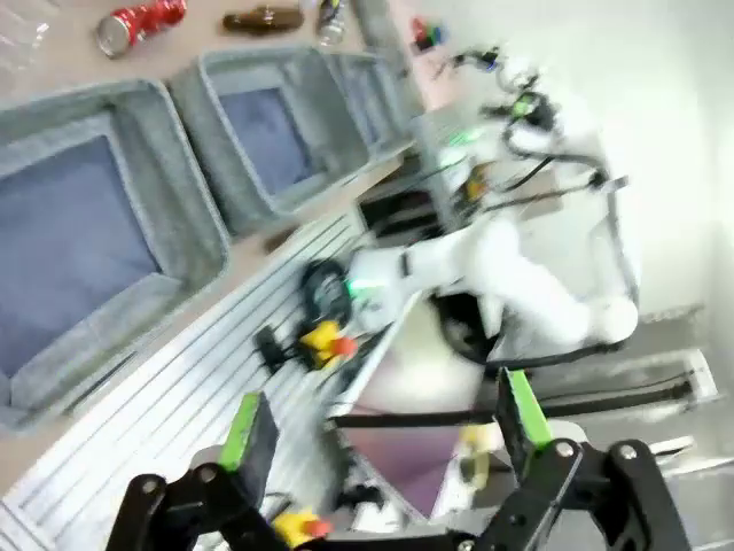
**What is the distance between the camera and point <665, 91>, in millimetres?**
Approximately 2227 millimetres.

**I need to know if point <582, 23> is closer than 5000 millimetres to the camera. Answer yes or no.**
Yes.

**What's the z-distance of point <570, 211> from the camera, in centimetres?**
Approximately 292.3 centimetres.

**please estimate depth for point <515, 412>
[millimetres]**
Approximately 114 millimetres.

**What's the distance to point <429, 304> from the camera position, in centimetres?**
Approximately 127.1 centimetres.

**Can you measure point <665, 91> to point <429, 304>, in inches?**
Approximately 103.4 inches.

